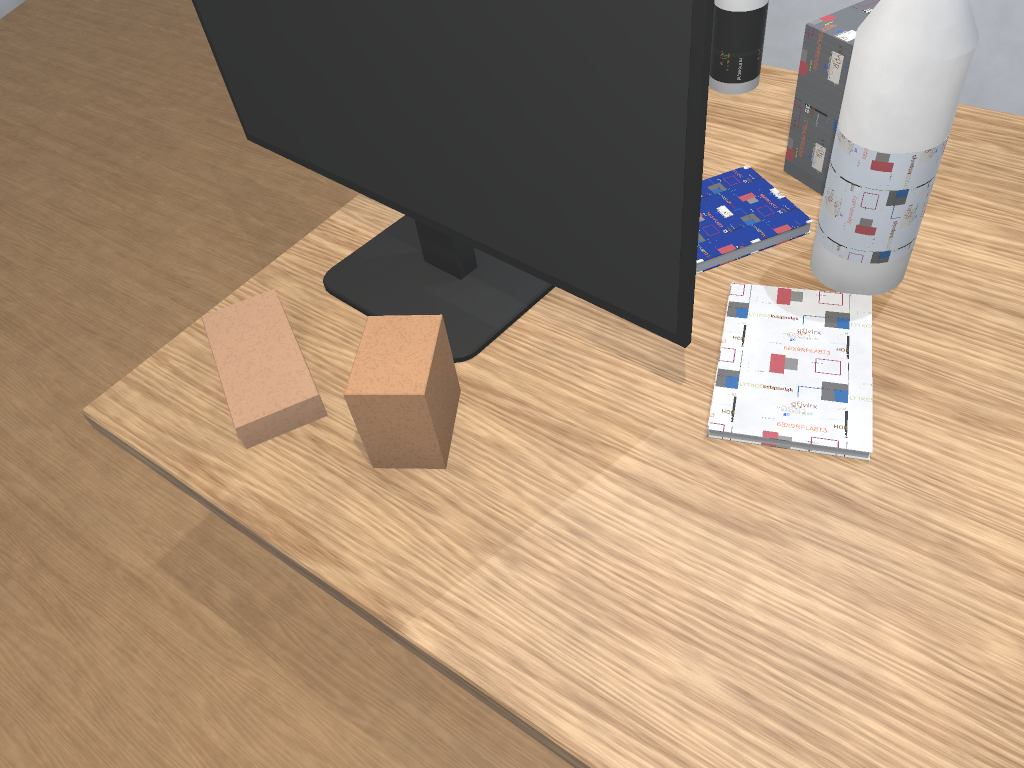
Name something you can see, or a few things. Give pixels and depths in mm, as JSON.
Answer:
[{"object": "book", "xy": [795, 371], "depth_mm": 702}, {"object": "box", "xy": [262, 369], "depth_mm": 752}]

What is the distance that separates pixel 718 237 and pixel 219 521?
4.113 feet

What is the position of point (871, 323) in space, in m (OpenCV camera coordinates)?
(0.326, -0.055, 0.729)

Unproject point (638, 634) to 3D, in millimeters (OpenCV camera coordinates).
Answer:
(90, 177, 570)

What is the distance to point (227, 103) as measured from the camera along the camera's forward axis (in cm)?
292.9

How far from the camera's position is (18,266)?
2382 millimetres

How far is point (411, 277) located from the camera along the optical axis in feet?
2.792

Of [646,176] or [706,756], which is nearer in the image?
[706,756]

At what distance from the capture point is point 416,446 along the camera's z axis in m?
0.667

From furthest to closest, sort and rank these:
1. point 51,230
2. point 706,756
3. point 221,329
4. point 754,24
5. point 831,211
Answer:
point 51,230 > point 754,24 > point 221,329 > point 831,211 > point 706,756

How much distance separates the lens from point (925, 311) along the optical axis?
74.7 centimetres

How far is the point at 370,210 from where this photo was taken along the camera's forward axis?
96.1cm

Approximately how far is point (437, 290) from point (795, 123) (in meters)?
0.426

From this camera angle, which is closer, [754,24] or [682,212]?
[682,212]

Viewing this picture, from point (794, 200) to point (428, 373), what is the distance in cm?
48.9

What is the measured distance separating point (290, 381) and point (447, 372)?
154mm

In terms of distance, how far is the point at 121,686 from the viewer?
1.450m

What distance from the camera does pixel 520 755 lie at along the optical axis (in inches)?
50.84
